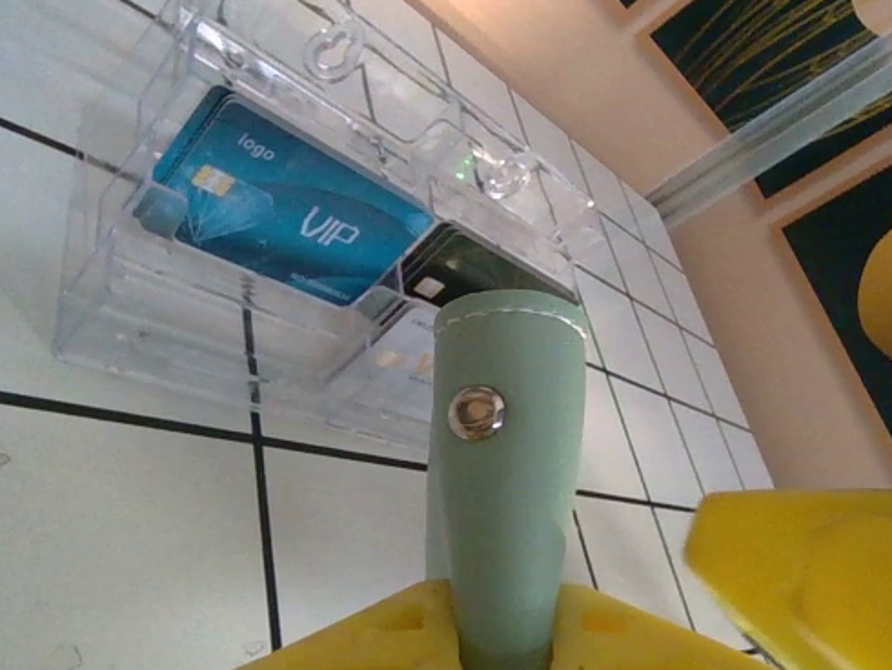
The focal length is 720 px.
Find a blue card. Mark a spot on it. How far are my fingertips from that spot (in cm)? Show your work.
Where the fingertips would meet: pixel (489, 625), depth ≈ 9.4 cm
Blue card: pixel (277, 208), depth ≈ 23.6 cm
Ahead = object depth − fingertip depth = 23.6 − 9.4 = 14.2 cm
Right of the fingertips ≈ -6.8 cm
Down from the fingertips ≈ -8.5 cm
Total distance = √(ahead² + right² + down²) = √(14.2² + (-6.8)² + (-8.5)²) = 17.9 cm
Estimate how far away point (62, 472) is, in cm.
19.7
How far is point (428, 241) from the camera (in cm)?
27.1
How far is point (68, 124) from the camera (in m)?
0.254
